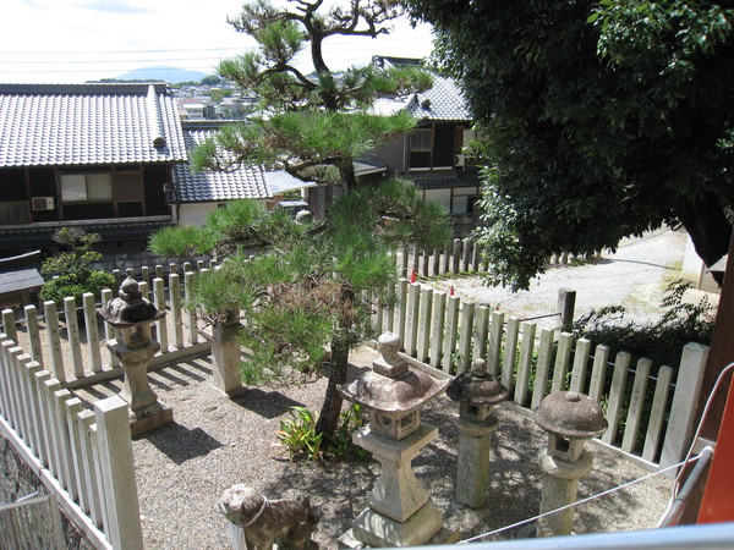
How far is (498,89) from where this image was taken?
6.05 meters

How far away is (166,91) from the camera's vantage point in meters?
17.1

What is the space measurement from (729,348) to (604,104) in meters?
2.47

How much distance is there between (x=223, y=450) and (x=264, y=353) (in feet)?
6.10

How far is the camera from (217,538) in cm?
434

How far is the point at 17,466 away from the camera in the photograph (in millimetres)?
5391

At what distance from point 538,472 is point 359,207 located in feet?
9.74

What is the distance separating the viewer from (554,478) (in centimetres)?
408

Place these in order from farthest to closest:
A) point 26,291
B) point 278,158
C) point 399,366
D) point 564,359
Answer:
point 26,291, point 564,359, point 278,158, point 399,366

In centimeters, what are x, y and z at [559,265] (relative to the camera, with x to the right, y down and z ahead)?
(483, -23, 1420)

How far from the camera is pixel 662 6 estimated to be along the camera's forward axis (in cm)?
466

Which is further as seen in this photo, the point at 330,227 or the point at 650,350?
the point at 650,350

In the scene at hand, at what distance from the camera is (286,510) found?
334 cm

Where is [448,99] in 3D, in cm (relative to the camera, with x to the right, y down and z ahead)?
(288, -621, 2002)

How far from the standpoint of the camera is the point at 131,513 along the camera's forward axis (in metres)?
3.85

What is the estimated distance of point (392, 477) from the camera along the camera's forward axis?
3783mm

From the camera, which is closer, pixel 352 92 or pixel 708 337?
pixel 352 92

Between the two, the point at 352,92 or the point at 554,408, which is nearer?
the point at 554,408

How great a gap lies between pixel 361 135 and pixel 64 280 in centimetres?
719

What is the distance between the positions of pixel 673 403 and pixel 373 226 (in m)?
3.13

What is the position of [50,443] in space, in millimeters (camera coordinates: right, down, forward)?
(-2539, 1350, 4543)

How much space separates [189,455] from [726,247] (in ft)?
22.0

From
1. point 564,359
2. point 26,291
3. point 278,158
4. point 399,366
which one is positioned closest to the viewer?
point 399,366
